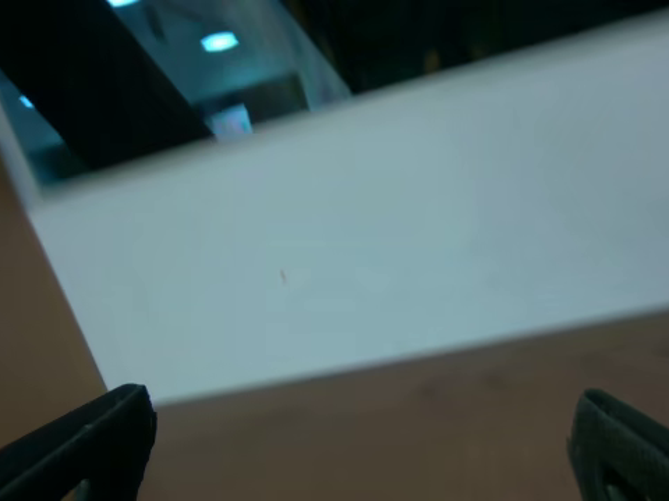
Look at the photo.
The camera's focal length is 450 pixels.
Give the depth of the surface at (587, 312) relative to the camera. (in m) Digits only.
0.632

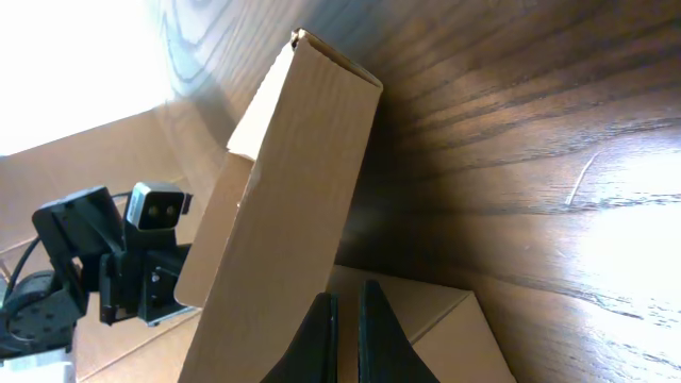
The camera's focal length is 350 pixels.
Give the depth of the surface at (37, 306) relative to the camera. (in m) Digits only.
0.336

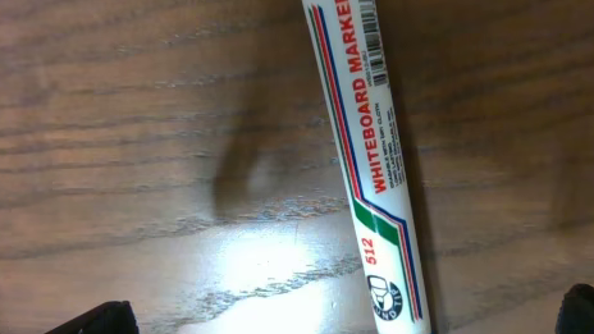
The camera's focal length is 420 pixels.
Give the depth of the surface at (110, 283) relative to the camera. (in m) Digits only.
0.141

